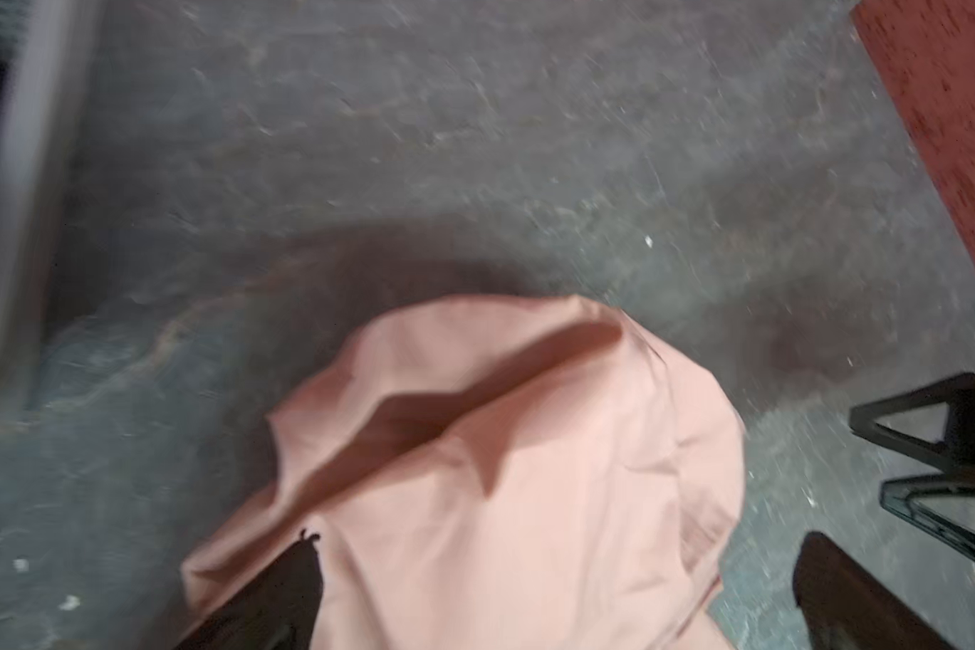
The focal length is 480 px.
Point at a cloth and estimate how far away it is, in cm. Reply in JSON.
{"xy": [514, 453], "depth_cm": 18.6}
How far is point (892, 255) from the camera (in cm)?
54.2
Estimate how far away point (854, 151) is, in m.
0.57
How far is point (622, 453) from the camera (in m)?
0.22
